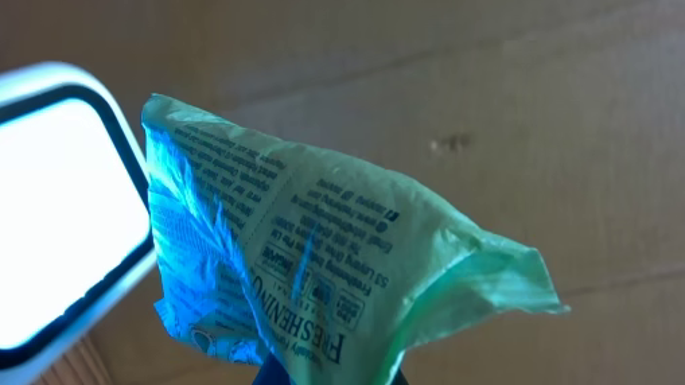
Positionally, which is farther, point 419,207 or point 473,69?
point 473,69

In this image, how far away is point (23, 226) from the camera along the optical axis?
139 millimetres

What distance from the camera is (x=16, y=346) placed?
12.7cm

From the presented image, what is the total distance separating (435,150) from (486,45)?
5.9 centimetres

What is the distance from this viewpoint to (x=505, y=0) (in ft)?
0.72

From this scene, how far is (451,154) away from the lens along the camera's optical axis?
0.785 ft

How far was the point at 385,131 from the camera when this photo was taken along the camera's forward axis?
0.782 feet

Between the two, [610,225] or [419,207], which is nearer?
[419,207]

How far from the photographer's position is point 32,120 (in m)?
0.14

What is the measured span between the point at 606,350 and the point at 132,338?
29.2 cm

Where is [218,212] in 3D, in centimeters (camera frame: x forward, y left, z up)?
(8.8, 2.5, -0.4)

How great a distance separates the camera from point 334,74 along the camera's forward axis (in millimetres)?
233

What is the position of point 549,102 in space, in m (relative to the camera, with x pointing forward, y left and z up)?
(0.229, -0.109, 0.047)

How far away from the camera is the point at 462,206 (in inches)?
9.68

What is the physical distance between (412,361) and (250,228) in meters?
0.22

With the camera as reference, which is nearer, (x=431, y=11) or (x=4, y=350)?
(x=4, y=350)

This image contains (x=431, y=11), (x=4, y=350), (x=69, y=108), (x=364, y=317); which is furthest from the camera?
(x=431, y=11)

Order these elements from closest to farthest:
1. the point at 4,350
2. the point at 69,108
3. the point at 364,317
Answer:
the point at 364,317, the point at 4,350, the point at 69,108

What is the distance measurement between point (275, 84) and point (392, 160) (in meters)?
0.08

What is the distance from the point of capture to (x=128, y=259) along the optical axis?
170mm

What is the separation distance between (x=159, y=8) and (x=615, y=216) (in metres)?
0.27

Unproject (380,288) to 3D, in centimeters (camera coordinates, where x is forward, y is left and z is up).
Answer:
(7.1, -0.6, -1.6)
